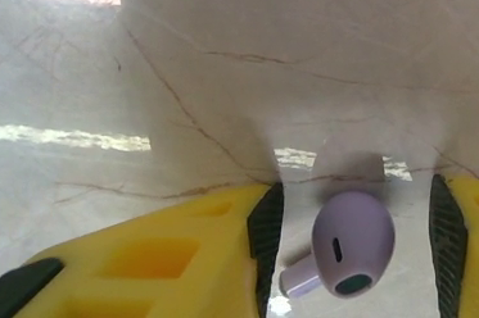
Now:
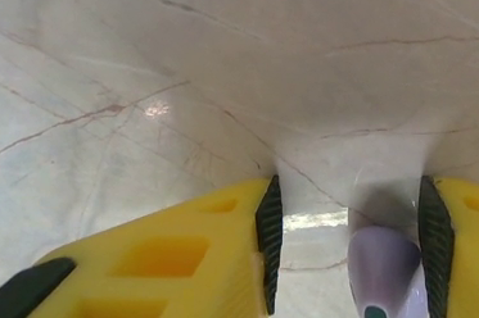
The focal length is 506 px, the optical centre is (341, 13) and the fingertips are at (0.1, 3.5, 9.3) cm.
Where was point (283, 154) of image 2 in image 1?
[153, 60]
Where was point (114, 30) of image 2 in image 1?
out of view
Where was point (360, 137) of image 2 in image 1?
[251, 64]
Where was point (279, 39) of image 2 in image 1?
out of view
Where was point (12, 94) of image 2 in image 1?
out of view
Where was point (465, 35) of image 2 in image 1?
out of view
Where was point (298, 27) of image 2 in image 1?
out of view
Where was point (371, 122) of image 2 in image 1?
[271, 50]
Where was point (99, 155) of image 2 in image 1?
out of view
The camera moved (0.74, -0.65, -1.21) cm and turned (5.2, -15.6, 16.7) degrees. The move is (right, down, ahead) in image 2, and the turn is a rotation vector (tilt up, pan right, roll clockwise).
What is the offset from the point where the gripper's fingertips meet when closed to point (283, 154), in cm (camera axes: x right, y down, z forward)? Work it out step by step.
In image 1: (153, 60)
Lens distortion: small
Corrected for the turn = (153, 60) rotated by (-5.2, 15.6, -16.7) degrees = (322, 133)
Shift in x = 322 - 283 = 39 px
Pixels from centre = 322 - 341 = -19 px
Depth = (focal length × move right - pixels from centre × move ahead) / shift = (506 × 0.74 - (-19) × (-1.21)) / 39 = (374.44 - 22.99) / 39 = 351.45 / 39 = 9.0 cm
Right of the camera = (x - centre x) × depth / focal length = (283 - 341) × 9.0 / 506 = -1.0 cm
Down from the camera = (y - centre y) × depth / focal length = (154 - 13) × 9.0 / 506 = 2.5 cm
Offset = (right, down, depth) - fingertips = (-1.0, 2.5, 9.0) - (0.1, 3.5, 9.3) = (-1.1, -1.0, -0.3) cm
Between the fingers? maybe
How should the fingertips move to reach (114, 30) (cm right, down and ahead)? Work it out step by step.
In image 1: out of view, so can't triangulate
Estimated depth ≈ 7.8 cm
Right of the camera = (x - centre x) × depth / focal length = (114 - 341) × 7.8 / 506 = -3.5 cm
Down from the camera = (y - centre y) × depth / focal length = (30 - 13) × 7.8 / 506 = 0.3 cm
Offset = (right, down, depth) - fingertips = (-3.5, 0.3, 7.8) - (0.1, 3.5, 9.3) = (-3.6, -3.2, -1.5) cm
Between the fingers? no
